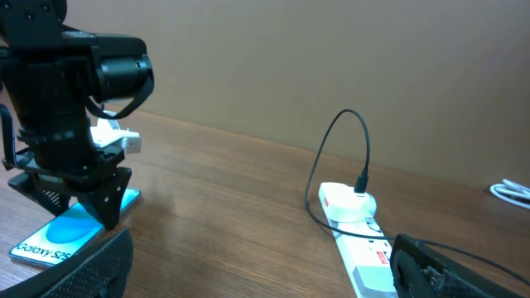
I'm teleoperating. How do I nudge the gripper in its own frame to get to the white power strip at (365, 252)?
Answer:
0.124 meters right, 0.179 meters down and 0.172 meters forward
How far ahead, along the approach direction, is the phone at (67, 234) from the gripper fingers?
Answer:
0.168 meters
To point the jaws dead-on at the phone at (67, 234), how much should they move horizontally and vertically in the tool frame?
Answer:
0.230 meters left and 0.150 meters down
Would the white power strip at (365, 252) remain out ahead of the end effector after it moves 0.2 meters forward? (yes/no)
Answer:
no
